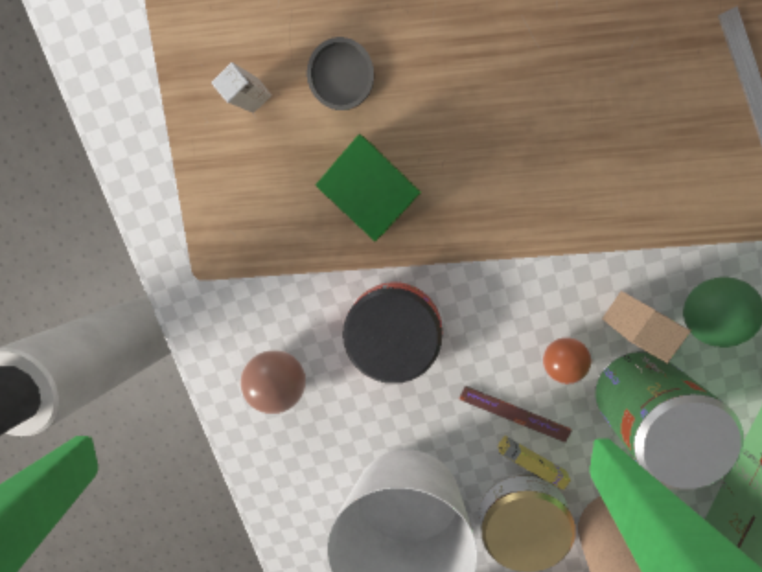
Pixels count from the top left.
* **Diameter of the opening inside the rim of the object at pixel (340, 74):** 4.7 cm
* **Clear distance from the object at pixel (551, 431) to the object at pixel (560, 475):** 1.7 cm
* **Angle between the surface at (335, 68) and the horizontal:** 0°
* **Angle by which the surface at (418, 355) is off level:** 1°
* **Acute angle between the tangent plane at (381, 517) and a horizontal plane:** 1°
